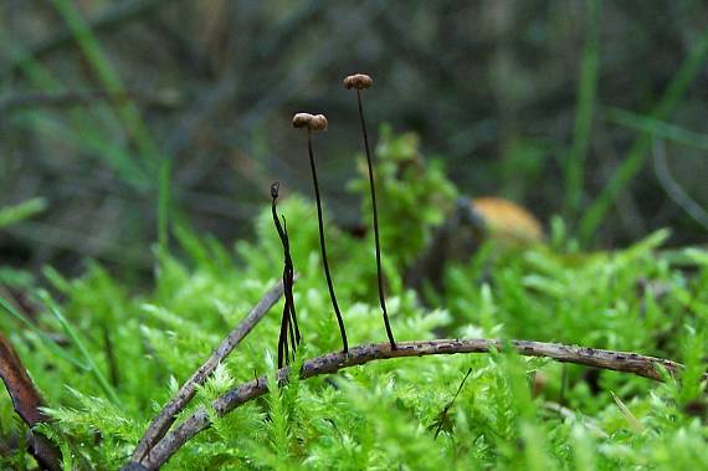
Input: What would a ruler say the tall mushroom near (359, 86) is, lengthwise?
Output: 5.2 centimeters
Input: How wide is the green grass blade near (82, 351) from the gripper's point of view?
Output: 0.2 centimeters
